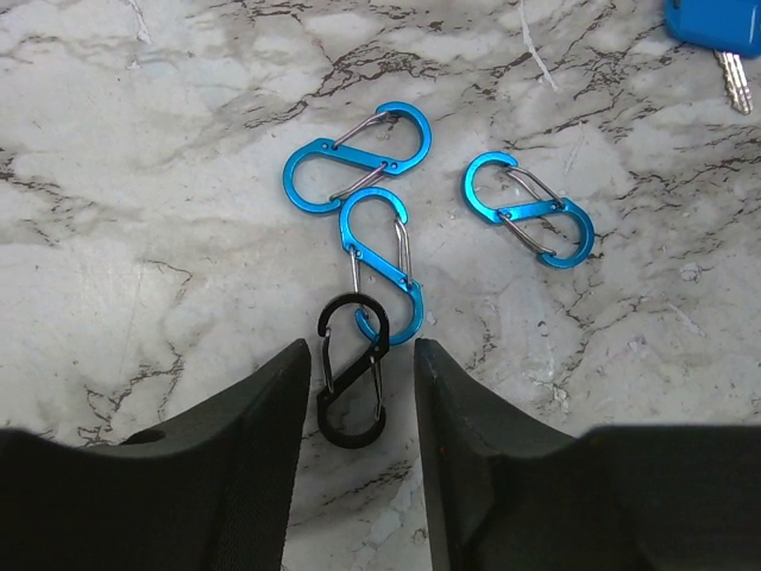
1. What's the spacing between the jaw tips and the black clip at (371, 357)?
around 0.6 cm
